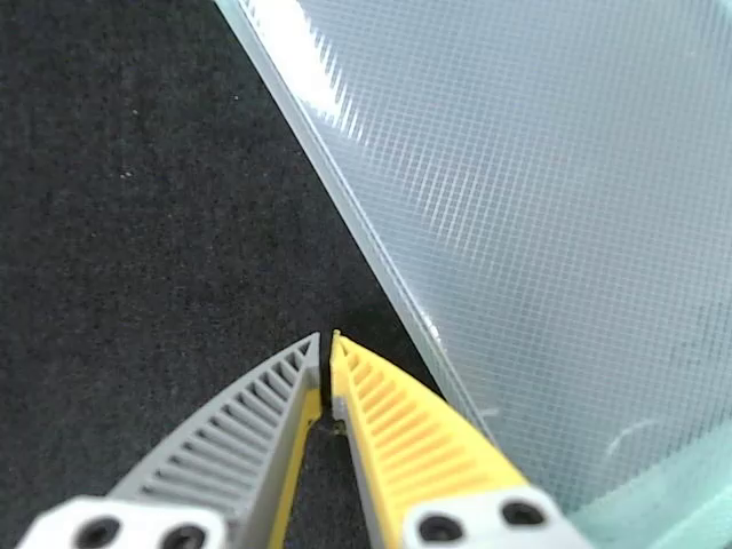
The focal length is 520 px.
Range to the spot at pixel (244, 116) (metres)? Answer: The depth is 0.157m.
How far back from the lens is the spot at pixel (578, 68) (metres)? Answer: 0.150m.
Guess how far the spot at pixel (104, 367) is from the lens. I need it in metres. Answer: The depth is 0.153m.
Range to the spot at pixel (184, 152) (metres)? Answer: About 0.157m from the camera.
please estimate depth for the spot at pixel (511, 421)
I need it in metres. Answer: Close to 0.137m.
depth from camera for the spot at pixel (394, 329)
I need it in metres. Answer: That's 0.140m.
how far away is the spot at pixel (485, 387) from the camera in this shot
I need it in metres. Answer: 0.137m.
